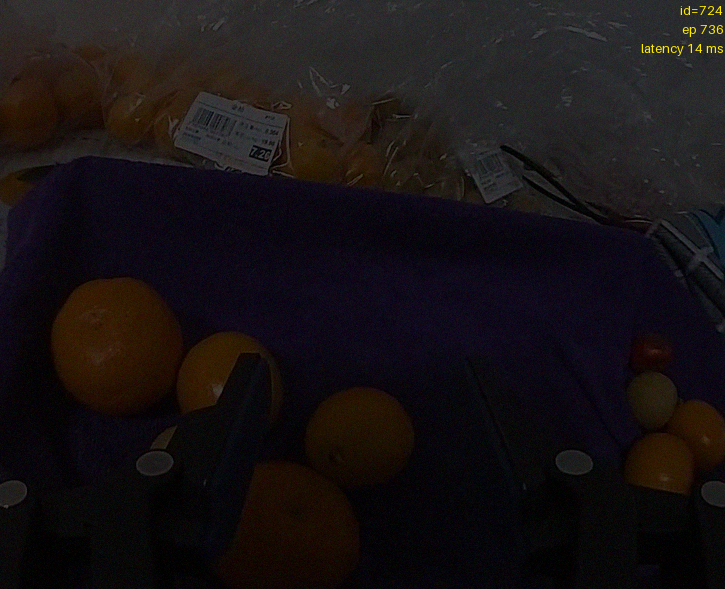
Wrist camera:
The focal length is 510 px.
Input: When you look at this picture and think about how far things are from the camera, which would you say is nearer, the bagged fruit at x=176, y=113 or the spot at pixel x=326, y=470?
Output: Going with the spot at pixel x=326, y=470.
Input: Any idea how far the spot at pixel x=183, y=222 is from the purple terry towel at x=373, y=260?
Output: approx 9.0cm
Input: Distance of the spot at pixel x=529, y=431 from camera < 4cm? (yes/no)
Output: No
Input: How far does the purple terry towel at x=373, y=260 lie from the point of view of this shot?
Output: That's 23.8cm.
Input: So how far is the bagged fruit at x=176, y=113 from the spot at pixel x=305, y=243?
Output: Approximately 11.5cm.
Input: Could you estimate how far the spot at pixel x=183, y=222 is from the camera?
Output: Approximately 20.0cm.
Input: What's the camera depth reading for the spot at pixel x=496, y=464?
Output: About 8.4cm.
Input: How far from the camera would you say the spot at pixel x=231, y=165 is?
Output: The spot at pixel x=231, y=165 sits about 25.7cm away.
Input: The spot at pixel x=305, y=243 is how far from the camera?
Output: 22.4cm or so.
